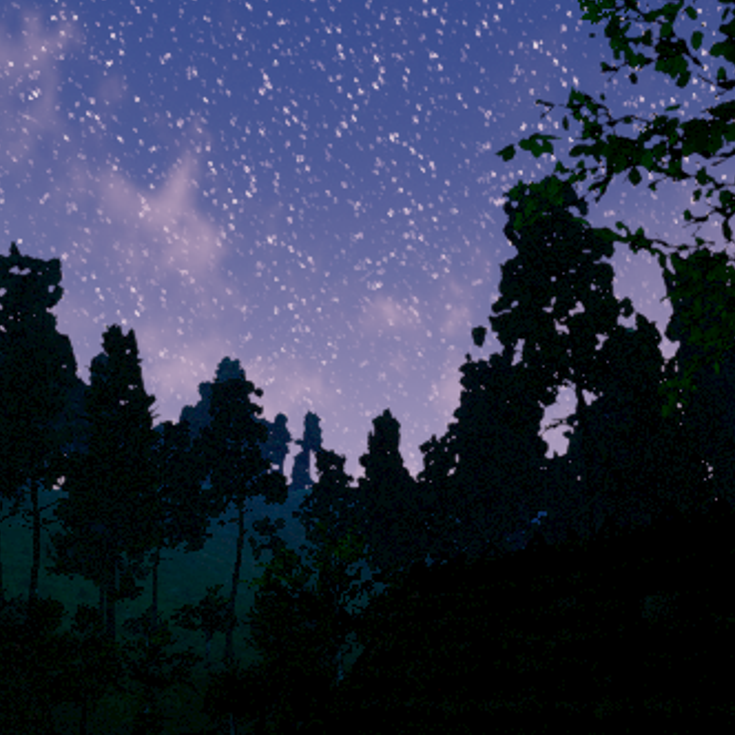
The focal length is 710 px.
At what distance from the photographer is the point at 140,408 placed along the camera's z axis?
70.6m

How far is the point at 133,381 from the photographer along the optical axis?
72.8m

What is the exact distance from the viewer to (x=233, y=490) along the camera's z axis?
7609 cm

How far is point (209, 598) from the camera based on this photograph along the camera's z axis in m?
65.9

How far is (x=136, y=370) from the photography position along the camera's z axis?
7190 cm

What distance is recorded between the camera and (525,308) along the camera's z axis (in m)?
78.1

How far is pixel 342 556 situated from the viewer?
48.2 m

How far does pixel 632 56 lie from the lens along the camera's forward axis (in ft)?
26.4

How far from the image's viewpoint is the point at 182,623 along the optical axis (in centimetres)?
6410
